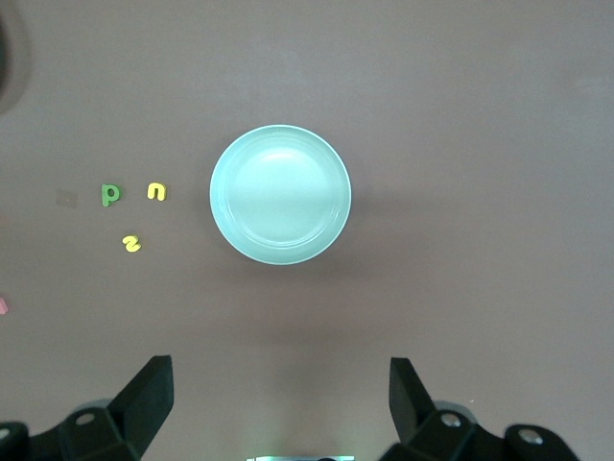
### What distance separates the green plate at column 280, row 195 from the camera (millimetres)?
542 millimetres, roughly.

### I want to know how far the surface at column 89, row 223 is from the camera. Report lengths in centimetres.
Estimated at 54.8 centimetres.

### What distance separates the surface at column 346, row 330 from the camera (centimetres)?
Around 60.1 centimetres.

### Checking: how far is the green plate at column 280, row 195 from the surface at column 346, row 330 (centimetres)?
24.4 centimetres

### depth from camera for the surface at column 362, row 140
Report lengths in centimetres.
53.0 centimetres or so.

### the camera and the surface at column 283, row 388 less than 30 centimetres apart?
no

